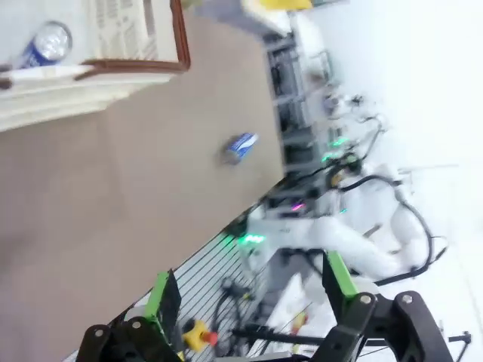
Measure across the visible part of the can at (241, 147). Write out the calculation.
Actual size ≈ 5.1 cm
Edges: (234, 140), (247, 153)
Size in pixels = √((247 − 234)² + (153 − 140)²) = 18 px
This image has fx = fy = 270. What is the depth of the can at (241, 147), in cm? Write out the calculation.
Depth = focal length × actual size / size in pixels = 270 × 5.1 / 18 = 76.5 cm
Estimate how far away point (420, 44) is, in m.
3.224
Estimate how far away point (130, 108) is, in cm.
48.2
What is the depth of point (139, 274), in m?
0.476
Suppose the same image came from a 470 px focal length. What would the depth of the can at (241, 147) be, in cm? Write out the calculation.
Depth = focal length × actual size / size in pixels = 470 × 5.1 / 18 = 133.2 cm
